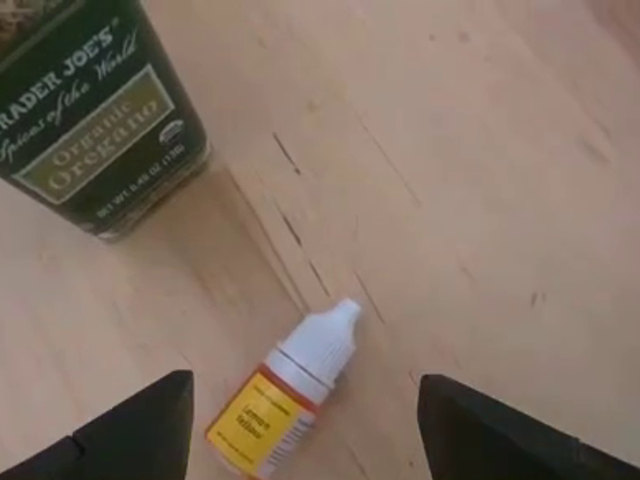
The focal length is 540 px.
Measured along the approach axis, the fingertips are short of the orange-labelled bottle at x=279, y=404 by 1.0 cm.
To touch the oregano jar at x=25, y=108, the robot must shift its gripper 5.1 cm to the left, 5.4 cm up and 0.0 cm back.
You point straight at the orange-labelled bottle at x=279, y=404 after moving 0.8 cm to the left and 0.9 cm down.
